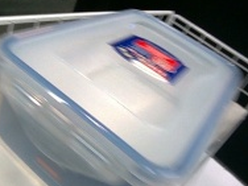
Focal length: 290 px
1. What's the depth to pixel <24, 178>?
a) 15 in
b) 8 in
a)
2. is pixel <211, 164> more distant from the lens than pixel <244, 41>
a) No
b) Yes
a)
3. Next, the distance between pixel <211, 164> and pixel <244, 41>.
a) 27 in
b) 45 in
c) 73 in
a)
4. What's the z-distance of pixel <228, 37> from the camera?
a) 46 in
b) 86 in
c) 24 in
a)
